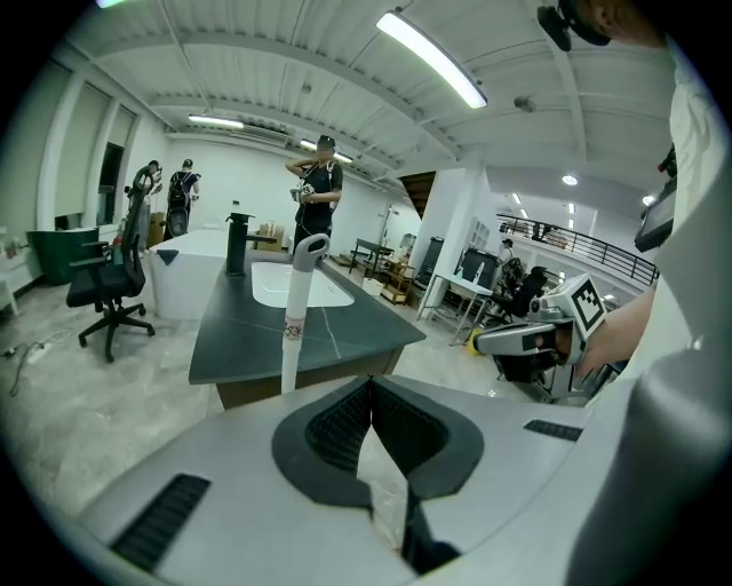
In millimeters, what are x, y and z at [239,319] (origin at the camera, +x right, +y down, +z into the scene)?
(-237, 51, 276)

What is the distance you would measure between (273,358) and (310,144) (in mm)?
4264

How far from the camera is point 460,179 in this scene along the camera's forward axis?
2884mm

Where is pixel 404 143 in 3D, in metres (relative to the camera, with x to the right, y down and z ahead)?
(0.707, -2.874, 2.685)

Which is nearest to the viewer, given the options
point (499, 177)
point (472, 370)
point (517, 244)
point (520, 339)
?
point (520, 339)

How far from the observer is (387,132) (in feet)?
8.003

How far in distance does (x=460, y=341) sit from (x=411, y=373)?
3.905ft

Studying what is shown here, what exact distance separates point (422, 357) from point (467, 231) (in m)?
2.039

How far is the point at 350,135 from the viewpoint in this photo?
2.808m

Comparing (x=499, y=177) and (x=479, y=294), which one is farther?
(x=499, y=177)

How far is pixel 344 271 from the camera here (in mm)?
3883

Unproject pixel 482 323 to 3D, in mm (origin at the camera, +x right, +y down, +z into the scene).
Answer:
(1702, 457, 2281)

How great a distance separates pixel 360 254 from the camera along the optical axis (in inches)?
183.32

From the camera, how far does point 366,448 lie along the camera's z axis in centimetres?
70.8

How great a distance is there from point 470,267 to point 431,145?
230.3 cm

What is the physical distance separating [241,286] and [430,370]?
5.266 feet

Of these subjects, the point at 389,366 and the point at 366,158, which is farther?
the point at 366,158

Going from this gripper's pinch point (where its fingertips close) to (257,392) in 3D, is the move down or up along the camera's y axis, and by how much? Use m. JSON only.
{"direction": "down", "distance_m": 0.126}

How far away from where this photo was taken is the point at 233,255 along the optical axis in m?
0.416

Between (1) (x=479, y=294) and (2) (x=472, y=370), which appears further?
(1) (x=479, y=294)

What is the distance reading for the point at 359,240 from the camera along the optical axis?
3.772 meters

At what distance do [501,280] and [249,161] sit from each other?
5.977m

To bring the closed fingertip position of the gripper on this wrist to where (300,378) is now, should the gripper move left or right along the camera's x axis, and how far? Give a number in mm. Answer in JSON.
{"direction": "left", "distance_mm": 137}

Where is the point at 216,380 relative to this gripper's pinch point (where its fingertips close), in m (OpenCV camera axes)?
(-0.195, 0.056, 0.050)

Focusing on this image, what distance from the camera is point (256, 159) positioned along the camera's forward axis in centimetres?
315.4

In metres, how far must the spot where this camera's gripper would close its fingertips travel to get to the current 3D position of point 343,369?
0.289

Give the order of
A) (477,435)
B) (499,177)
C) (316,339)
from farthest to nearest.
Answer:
(499,177) → (316,339) → (477,435)
